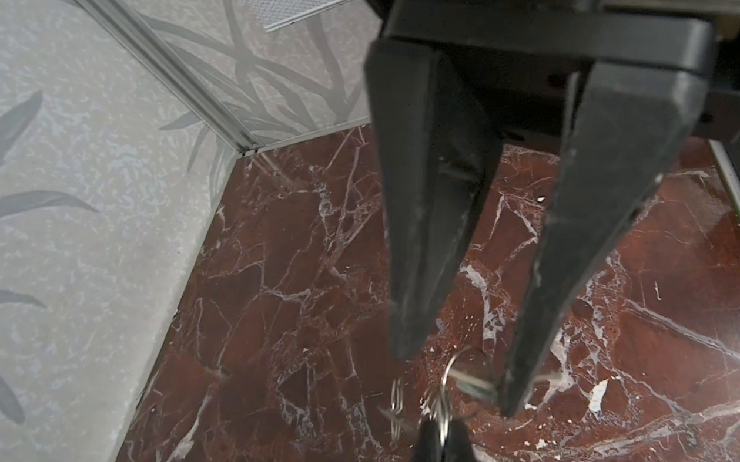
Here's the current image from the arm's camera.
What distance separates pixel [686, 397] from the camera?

27.6 cm.

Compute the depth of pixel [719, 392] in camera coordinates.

26.6 cm.

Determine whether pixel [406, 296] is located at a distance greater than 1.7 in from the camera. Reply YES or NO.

YES.

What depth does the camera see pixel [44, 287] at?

55.5 cm.

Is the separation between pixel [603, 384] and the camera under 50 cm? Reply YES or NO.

YES.

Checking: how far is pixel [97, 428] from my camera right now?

57.3 cm.

